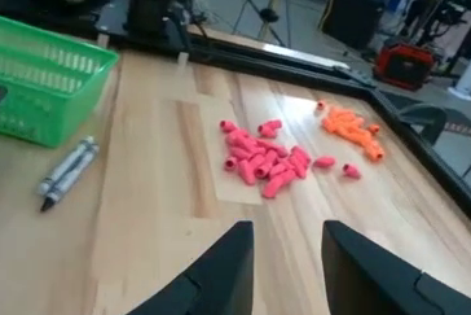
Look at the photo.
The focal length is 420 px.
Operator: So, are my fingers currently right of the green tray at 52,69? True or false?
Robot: true
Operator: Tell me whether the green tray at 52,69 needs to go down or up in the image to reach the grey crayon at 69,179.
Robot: down
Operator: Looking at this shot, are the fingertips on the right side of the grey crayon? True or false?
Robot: true
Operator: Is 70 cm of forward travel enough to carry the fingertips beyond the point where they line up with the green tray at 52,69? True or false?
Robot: true
